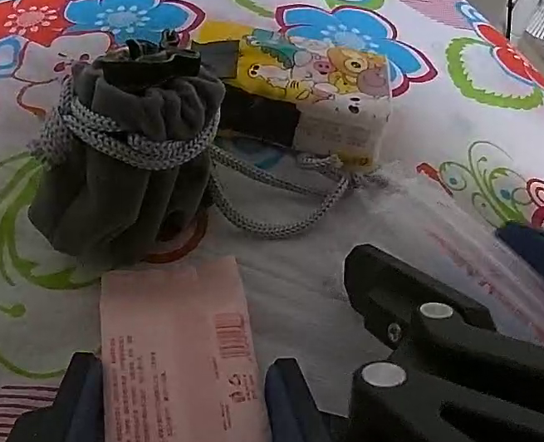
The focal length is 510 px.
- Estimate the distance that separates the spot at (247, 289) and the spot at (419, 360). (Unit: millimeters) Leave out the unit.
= 65
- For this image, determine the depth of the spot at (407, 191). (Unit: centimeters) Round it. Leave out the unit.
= 17
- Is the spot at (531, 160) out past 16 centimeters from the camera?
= Yes.
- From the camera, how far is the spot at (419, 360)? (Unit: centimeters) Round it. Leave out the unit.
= 9
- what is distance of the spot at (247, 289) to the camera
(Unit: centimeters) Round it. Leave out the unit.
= 15
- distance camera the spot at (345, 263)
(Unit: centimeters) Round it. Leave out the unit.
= 14
